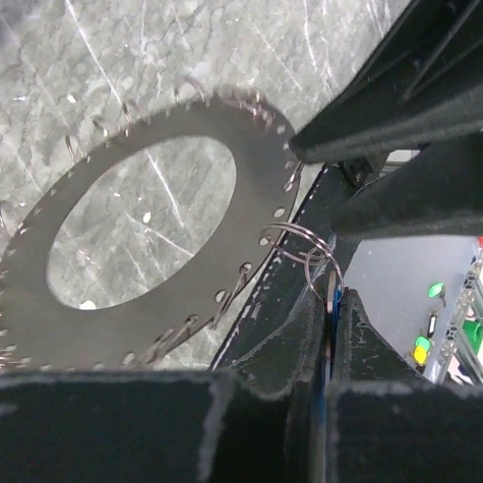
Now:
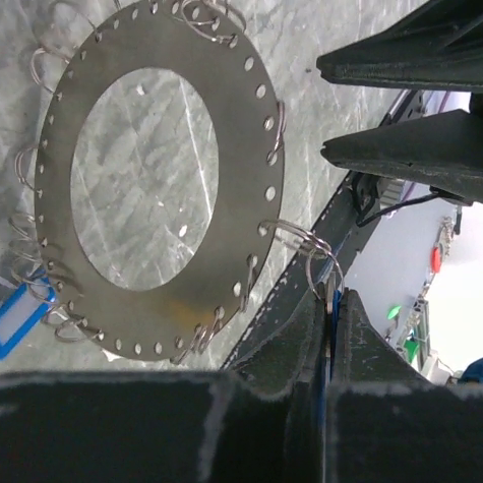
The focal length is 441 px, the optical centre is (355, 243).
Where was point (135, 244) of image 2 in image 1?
[99, 231]
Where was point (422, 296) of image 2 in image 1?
[473, 273]
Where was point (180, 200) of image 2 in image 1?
[137, 190]
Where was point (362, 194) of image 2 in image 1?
[352, 171]
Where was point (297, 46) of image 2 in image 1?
[234, 39]
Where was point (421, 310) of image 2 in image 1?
[473, 287]
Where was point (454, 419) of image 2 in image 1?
on the gripper
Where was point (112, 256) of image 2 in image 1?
[77, 242]
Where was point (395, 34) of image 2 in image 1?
moved
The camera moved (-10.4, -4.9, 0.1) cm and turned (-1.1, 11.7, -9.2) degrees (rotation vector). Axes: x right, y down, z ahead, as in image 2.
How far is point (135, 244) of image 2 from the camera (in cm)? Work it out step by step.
Same point in image 1: (99, 231)
Lens distortion: small
Corrected for the turn = (99, 231) rotated by (1.1, -11.7, 9.2) degrees = (-33, 165)
Shift in x = -33 - 135 = -168 px
Pixels from centre = -33 - 355 = -388 px
Depth = (focal length × move right - pixels from centre × move ahead) / shift = (441 × (-10.4) - (-388) × 0.1) / (-168) = (-4586.4 - (-38.8)) / (-168) = -4547.6 / (-168) = 27.1 cm
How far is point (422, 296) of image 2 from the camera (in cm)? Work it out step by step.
Same point in image 1: (473, 273)
Lens distortion: small
Corrected for the turn = (473, 273) rotated by (1.1, -11.7, 9.2) degrees = (375, 274)
Shift in x = 375 - 422 = -47 px
Pixels from centre = 375 - 355 = 20 px
Depth = (focal length × move right - pixels from centre × move ahead) / shift = (441 × (-10.4) - 20 × 0.1) / (-47) = (-4586.4 - 2) / (-47) = -4588.4 / (-47) = 97.6 cm
